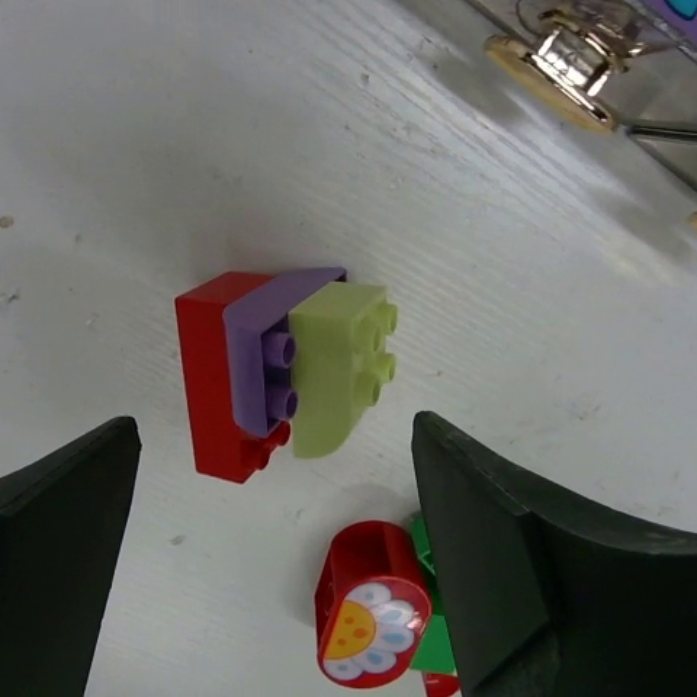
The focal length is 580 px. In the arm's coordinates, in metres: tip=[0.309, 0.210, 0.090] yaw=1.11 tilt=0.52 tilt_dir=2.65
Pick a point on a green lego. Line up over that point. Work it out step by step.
Green lego: at (341, 369)
Where the gripper would land: (275, 411)
Gap right in the picture ≈ 0.018 m
Gap up in the picture ≈ 0.011 m
Picture right, in the arm's axes = (cos(yaw), sin(yaw)) = (cos(1.11), sin(1.11)) = (0.445, 0.896)
Picture up, in the arm's axes = (-sin(yaw), cos(yaw)) = (-0.896, 0.445)
Move = gap right * picture right + gap up * picture up = 0.018 * (0.445, 0.896) + 0.011 * (-0.896, 0.445) = (-0.002, 0.021) m
New position = tip + move = (0.309, 0.210) + (-0.002, 0.021) = (0.307, 0.231) m
Distance to move = sqrt((-0.002)^2 + 0.021^2) = 0.021 m
Lined up before the move (within 0.02 m)? 0.021 >= 0.02, so no
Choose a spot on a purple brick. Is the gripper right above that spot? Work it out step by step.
Purple brick: at (260, 344)
Where the gripper would land: (275, 411)
Gap right in the picture ≈ -0.004 m
Gap up in the picture ≈ 0.021 m
Picture right, in the arm's axes = (cos(yaw), sin(yaw)) = (cos(1.11), sin(1.11)) = (0.445, 0.896)
Picture up, in the arm's axes = (-sin(yaw), cos(yaw)) = (-0.896, 0.445)
Move = gap right * picture right + gap up * picture up = -0.004 * (0.445, 0.896) + 0.021 * (-0.896, 0.445) = (-0.021, 0.006) m
New position = tip + move = (0.309, 0.210) + (-0.021, 0.006) = (0.288, 0.216) m
Distance to move = sqrt((-0.021)^2 + 0.006^2) = 0.022 m
Lined up (within 0.02 m)? 0.022 >= 0.02, so no
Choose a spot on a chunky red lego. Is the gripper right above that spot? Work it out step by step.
Chunky red lego: at (371, 596)
Where the gripper would land: (275, 411)
Gap right in the picture ≈ 0.034 m
Gap up in the picture ≈ -0.093 m
Picture right, in the arm's axes = (cos(yaw), sin(yaw)) = (cos(1.11), sin(1.11)) = (0.445, 0.896)
Picture up, in the arm's axes = (-sin(yaw), cos(yaw)) = (-0.896, 0.445)
Move = gap right * picture right + gap up * picture up = 0.034 * (0.445, 0.896) + (-0.093) * (-0.896, 0.445) = (0.098, -0.011) m
New position = tip + move = (0.309, 0.210) + (0.098, -0.011) = (0.407, 0.199) m
Distance to move = sqrt(0.098^2 + (-0.011)^2) = 0.099 m
Lined up (within 0.02 m)? 0.099 >= 0.02, so no
